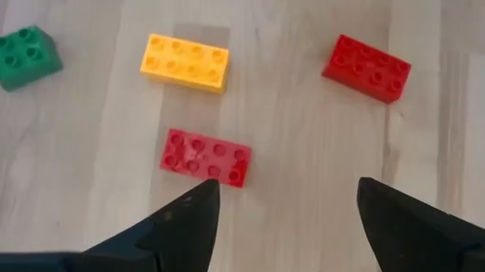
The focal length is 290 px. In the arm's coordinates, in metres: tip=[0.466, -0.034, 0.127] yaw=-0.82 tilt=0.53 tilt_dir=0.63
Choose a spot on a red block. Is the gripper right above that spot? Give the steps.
Red block: at (205, 157)
Spot straight below the gripper: (263, 195)
Offset right in the picture ≈ -0.045 m
Offset up in the picture ≈ 0.028 m
Picture right, in the arm's axes = (cos(yaw), sin(yaw)) = (cos(-0.82), sin(-0.82)) = (0.682, -0.731)
Picture up, in the arm's axes = (-sin(yaw), cos(yaw)) = (0.731, 0.682)
Move = offset right · picture right + offset up · picture up = -0.045 · (0.682, -0.731) + 0.028 · (0.731, 0.682) = (-0.010, 0.052) m
Goal = tip + move = (0.466, -0.034) + (-0.010, 0.052) = (0.456, 0.018) m
Length of the move = √((-0.010)² + 0.052²) = 0.053 m
Lined up (within 0.02 m)? 0.053 ≥ 0.02, so no
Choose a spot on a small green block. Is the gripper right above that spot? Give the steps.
Small green block: at (23, 56)
Spot straight below the gripper: (263, 195)
Offset right in the picture ≈ -0.185 m
Offset up in the picture ≈ 0.104 m
Picture right, in the arm's axes = (cos(yaw), sin(yaw)) = (cos(-0.82), sin(-0.82)) = (0.682, -0.731)
Picture up, in the arm's axes = (-sin(yaw), cos(yaw)) = (0.731, 0.682)
Move = offset right · picture right + offset up · picture up = -0.185 · (0.682, -0.731) + 0.104 · (0.731, 0.682) = (-0.050, 0.206) m
Goal = tip + move = (0.466, -0.034) + (-0.050, 0.206) = (0.416, 0.172) m
Length of the move = √((-0.050)² + 0.206²) = 0.212 m
Lined up (within 0.02 m)? 0.212 ≥ 0.02, so no
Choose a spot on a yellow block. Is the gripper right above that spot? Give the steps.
Yellow block: at (185, 62)
Spot straight below the gripper: (263, 195)
Offset right in the picture ≈ -0.063 m
Offset up in the picture ≈ 0.101 m
Picture right, in the arm's axes = (cos(yaw), sin(yaw)) = (cos(-0.82), sin(-0.82)) = (0.682, -0.731)
Picture up, in the arm's axes = (-sin(yaw), cos(yaw)) = (0.731, 0.682)
Move = offset right · picture right + offset up · picture up = -0.063 · (0.682, -0.731) + 0.101 · (0.731, 0.682) = (0.031, 0.115) m
Goal = tip + move = (0.466, -0.034) + (0.031, 0.115) = (0.497, 0.081) m
Length of the move = √(0.031² + 0.115²) = 0.119 m
Lined up (within 0.02 m)? 0.119 ≥ 0.02, so no
